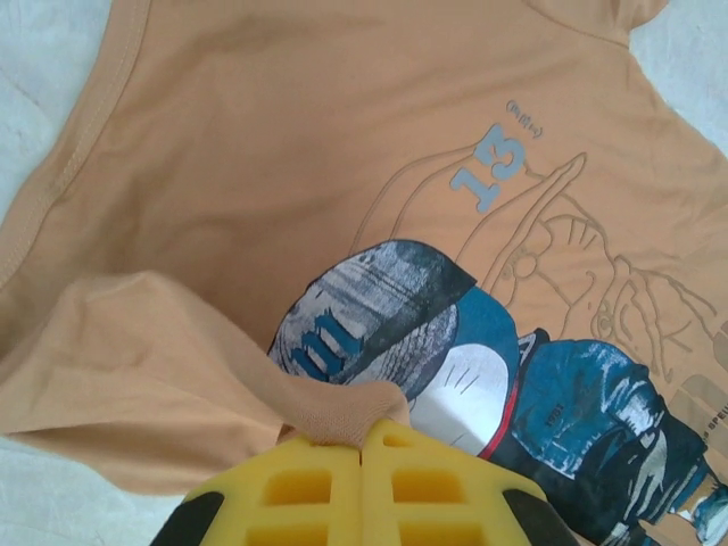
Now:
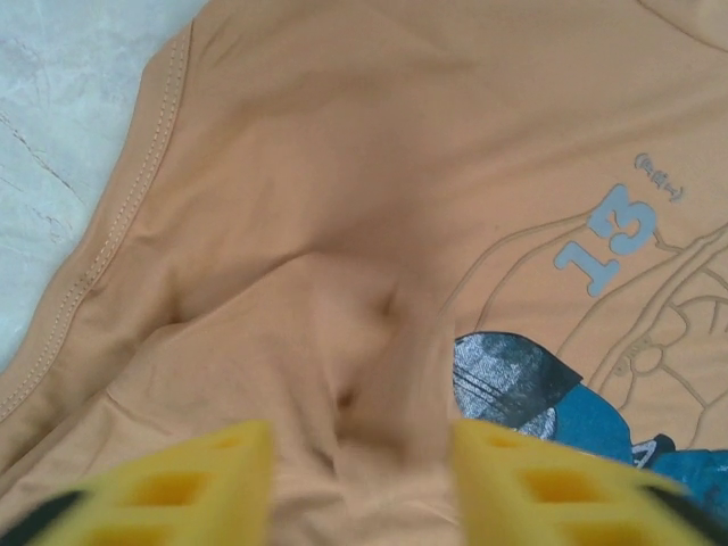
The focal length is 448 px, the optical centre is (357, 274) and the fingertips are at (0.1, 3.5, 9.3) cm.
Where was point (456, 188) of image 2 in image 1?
[371, 121]
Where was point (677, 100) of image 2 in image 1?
[534, 60]
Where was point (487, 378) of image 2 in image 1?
[401, 280]
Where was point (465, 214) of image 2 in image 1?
[379, 143]
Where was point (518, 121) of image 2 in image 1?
[416, 69]
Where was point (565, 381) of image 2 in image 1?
[463, 283]
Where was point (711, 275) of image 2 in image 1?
[567, 199]
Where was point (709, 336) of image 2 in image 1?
[568, 246]
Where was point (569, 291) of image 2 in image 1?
[462, 208]
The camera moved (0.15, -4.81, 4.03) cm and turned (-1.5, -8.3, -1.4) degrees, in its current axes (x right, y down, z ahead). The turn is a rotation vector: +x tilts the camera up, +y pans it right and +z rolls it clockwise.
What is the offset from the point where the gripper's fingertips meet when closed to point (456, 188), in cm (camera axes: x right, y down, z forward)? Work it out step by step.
Match in image 1: (371, 121)
Lens distortion: small
Without the rotation = (371, 121) rotated by (1.5, 8.3, 1.4) degrees = (441, 106)
Parallax in y = 106 - 188 = -82 px
Pixels from centre = 106 - 274 = -168 px
Depth = (focal length · move down - pixels from centre · move ahead) / parallax = (448 · (-4.81) - (-168) · 4.03) / (-82) = (-2154.88 - (-677.04)) / (-82) = -1477.84 / (-82) = 18.0 cm
Right of the camera = (x - centre x) · depth / focal length = (456 - 357) · 18.0 / 448 = 4.0 cm
Down from the camera = (y - centre y) · depth / focal length = (188 - 274) · 18.0 / 448 = -3.5 cm
Offset = (right, down, depth) - fingertips = (4.0, -3.5, 18.0) - (0.1, 3.5, 9.3) = (3.9, -7.0, 8.7) cm
Would closing now pinch that exact spot? no
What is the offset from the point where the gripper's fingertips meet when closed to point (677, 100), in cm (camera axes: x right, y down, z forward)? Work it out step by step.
Match in image 1: (534, 60)
Lens distortion: small
Without the rotation = (534, 60) rotated by (1.5, 8.3, 1.4) degrees = (623, 34)
Parallax in y = 34 - 100 = -66 px
Pixels from centre = 34 - 274 = -240 px
Depth = (focal length · move down - pixels from centre · move ahead) / parallax = (448 · (-4.81) - (-240) · 4.03) / (-66) = (-2154.88 - (-967.2)) / (-66) = -1187.68 / (-66) = 18.0 cm
Right of the camera ≈ 13.1 cm
Down from the camera ≈ -7.0 cm
Offset = (right, down, depth) - fingertips = (13.1, -7.0, 18.0) - (0.1, 3.5, 9.3) = (13.0, -10.5, 8.7) cm
Would closing now pinch that exact spot? no
